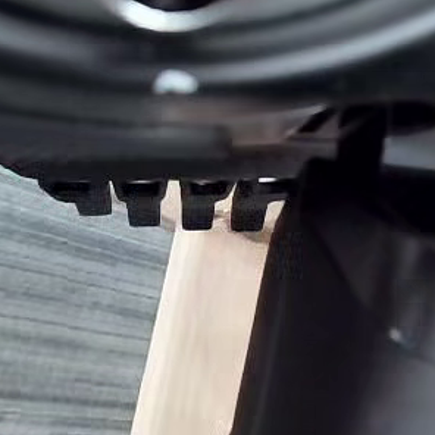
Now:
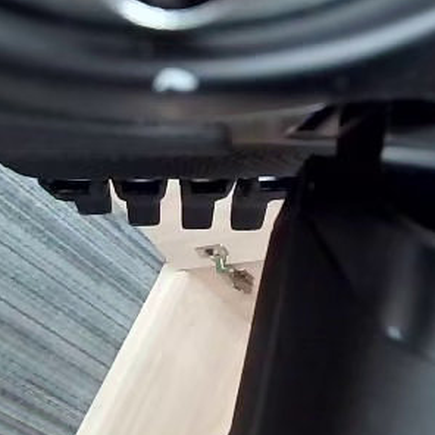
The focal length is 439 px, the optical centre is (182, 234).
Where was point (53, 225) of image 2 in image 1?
[46, 224]
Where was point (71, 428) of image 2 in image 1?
[130, 406]
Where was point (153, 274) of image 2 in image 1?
[169, 234]
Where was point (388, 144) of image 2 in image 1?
on the gripper
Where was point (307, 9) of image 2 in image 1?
moved
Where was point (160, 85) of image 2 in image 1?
moved
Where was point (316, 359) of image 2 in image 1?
on the gripper
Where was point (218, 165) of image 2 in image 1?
on the gripper
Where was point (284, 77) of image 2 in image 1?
on the gripper
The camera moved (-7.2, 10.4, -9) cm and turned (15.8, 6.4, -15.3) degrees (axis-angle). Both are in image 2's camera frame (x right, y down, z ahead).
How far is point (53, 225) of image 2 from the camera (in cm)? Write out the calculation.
Same point in image 1: (46, 224)
Lens distortion: small
Corrected for the turn = (46, 224) rotated by (-15.8, -6.4, 15.3) degrees = (-22, 303)
Parallax in y = 303 - 225 = 78 px
Pixels from centre = 303 - 234 = 69 px
Depth = (focal length × move down - pixels from centre × move ahead) / parallax = (439 × 10.4 - 69 × (-9)) / 78 = (4565.6 - (-621)) / 78 = 5186.6 / 78 = 66.5 cm
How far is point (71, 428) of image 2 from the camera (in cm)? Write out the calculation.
Same point in image 1: (130, 406)
Lens distortion: small
Corrected for the turn = (130, 406) rotated by (-15.8, -6.4, 15.3) degrees = (-4, 541)
Parallax in y = 541 - 428 = 113 px
Pixels from centre = 541 - 234 = 307 px
Depth = (focal length × move down - pixels from centre × move ahead) / parallax = (439 × 10.4 - 307 × (-9)) / 113 = (4565.6 - (-2763)) / 113 = 7328.6 / 113 = 64.9 cm
